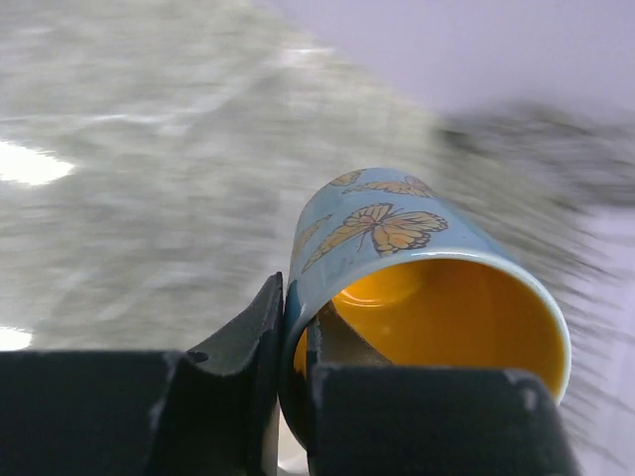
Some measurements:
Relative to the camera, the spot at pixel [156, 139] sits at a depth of 0.356 m.
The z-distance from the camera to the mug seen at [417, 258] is 0.099 m.
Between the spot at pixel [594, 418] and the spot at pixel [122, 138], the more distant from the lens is the spot at pixel [594, 418].
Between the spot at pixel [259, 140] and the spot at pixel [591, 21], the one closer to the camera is the spot at pixel [591, 21].
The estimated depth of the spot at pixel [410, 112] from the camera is 0.523 m.
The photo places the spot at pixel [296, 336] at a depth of 0.090 m.
